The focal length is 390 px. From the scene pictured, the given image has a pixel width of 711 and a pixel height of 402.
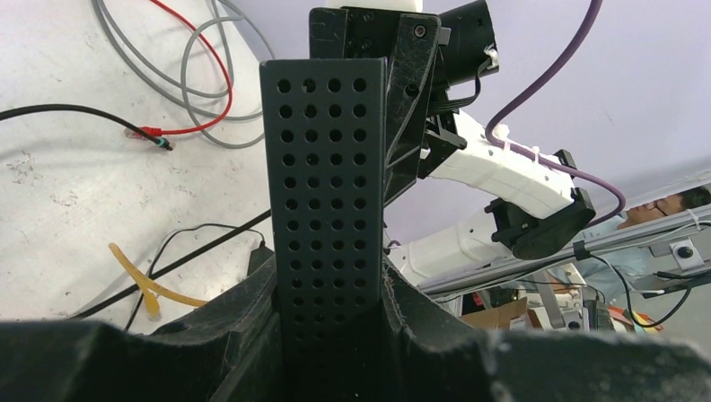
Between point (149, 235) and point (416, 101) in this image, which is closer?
point (416, 101)

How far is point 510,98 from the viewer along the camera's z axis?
2.533 feet

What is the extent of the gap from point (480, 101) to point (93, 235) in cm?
69.4

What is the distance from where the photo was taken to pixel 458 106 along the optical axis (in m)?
0.348

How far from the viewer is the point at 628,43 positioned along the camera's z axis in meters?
0.713

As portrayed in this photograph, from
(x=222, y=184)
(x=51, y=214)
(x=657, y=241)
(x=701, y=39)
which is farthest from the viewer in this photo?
(x=657, y=241)

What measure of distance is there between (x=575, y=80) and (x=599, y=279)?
421 millimetres

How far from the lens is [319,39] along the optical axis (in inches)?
8.79

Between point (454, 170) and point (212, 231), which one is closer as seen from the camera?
point (454, 170)

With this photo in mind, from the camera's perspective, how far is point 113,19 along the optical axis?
0.553m

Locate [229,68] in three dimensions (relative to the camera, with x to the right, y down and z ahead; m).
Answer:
(-0.235, -0.246, 0.723)

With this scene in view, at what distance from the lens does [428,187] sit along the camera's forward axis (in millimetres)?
909

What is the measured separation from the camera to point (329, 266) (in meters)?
0.090

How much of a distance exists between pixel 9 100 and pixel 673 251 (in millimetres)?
1082

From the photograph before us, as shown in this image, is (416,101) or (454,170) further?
(454,170)

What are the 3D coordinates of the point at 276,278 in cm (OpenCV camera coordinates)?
(-1.9, 1.9, 9.2)

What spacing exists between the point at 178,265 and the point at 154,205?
0.278 feet

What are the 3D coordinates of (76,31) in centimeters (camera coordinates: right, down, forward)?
(-36.3, -22.0, 49.8)

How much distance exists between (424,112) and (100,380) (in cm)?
23.7

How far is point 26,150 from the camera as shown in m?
0.400

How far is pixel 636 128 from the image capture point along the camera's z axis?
0.787 meters

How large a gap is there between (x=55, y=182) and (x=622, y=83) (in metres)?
0.923

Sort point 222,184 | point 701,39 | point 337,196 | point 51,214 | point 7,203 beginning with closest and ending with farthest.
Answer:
point 337,196
point 7,203
point 51,214
point 222,184
point 701,39
